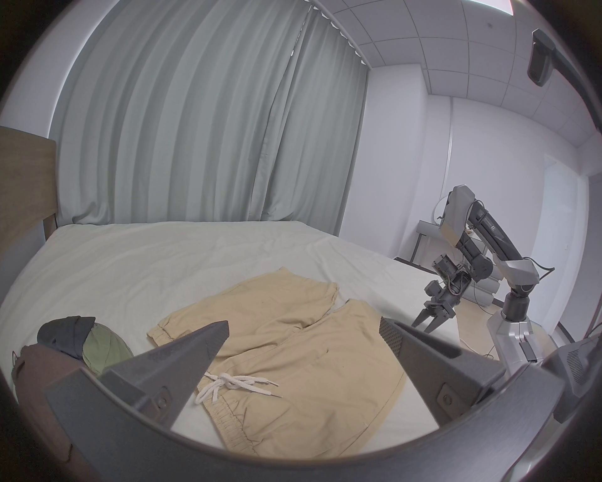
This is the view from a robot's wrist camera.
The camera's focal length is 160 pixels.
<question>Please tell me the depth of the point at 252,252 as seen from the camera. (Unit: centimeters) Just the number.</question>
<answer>71.7</answer>
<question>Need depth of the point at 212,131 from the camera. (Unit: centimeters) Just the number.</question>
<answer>87.5</answer>
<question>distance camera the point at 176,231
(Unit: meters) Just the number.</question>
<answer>0.750</answer>
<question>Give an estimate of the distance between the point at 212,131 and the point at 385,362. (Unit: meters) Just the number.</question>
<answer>1.400</answer>
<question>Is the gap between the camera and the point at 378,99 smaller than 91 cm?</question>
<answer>No.</answer>
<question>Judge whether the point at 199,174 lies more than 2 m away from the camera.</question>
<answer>No.</answer>
